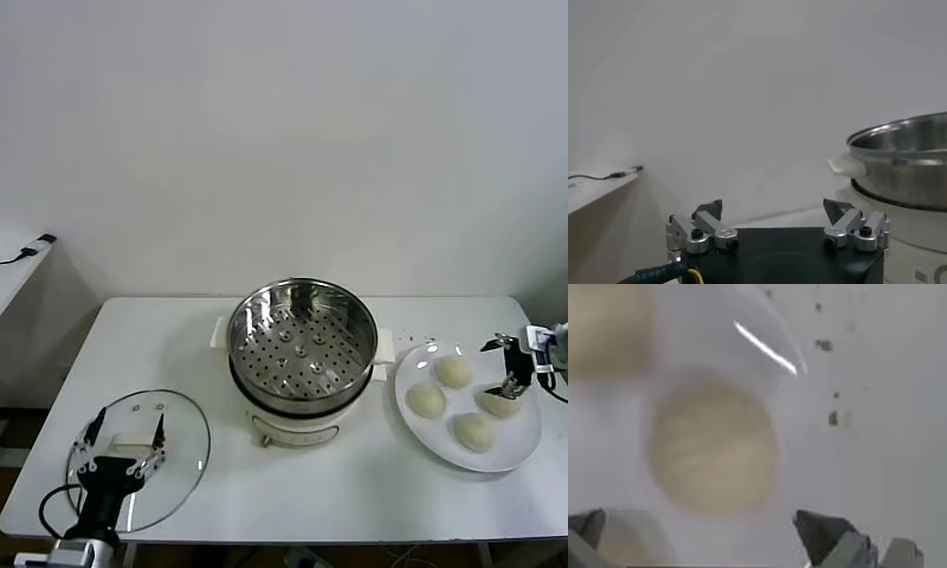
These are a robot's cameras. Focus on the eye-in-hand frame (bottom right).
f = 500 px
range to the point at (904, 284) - 0.393 m
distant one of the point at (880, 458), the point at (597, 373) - the point at (880, 458)
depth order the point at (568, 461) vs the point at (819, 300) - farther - the point at (819, 300)
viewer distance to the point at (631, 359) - 0.293 m
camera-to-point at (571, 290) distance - 0.276 m
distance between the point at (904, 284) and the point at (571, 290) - 0.248 m
